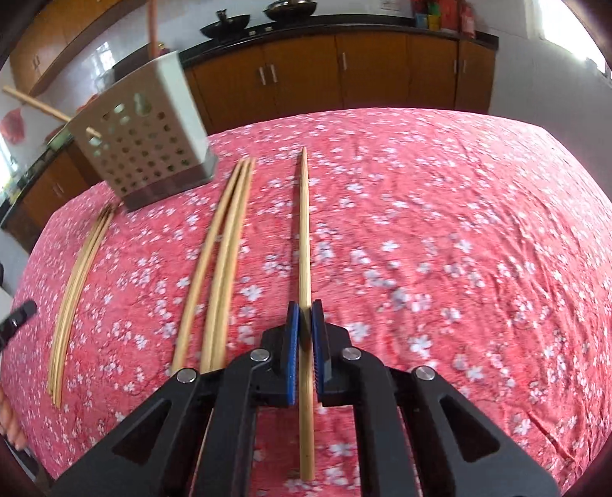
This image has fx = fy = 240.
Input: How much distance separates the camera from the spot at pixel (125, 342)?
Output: Somewhere near 13.0 centimeters.
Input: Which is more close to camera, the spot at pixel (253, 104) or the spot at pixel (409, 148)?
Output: The nearer one is the spot at pixel (409, 148).
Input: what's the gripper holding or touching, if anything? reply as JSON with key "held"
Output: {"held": "thin wooden stick"}
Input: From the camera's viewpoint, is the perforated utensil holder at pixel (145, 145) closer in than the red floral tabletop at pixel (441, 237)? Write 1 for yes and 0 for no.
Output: 0
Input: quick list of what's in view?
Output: A floral-covered table, thin wooden sticks, a holder with holes in it, a black gripper, part of a hand, and wooden cabinets with dark pans on the counter above.
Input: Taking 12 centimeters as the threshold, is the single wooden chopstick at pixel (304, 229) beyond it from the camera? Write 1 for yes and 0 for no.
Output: 1
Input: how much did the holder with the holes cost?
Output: Can't tell its price from a photo.
